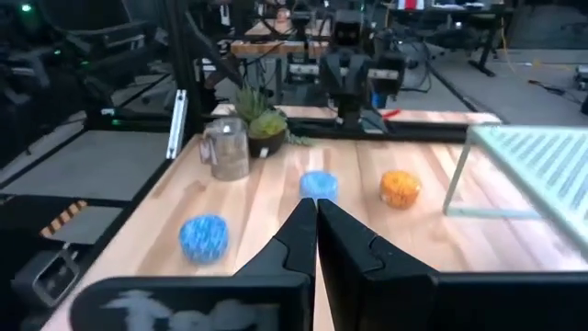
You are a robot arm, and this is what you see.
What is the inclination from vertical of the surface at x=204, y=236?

about 83°

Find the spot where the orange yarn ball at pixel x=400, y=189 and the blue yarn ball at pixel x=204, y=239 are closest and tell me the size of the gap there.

about 0.251m

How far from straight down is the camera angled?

about 57°

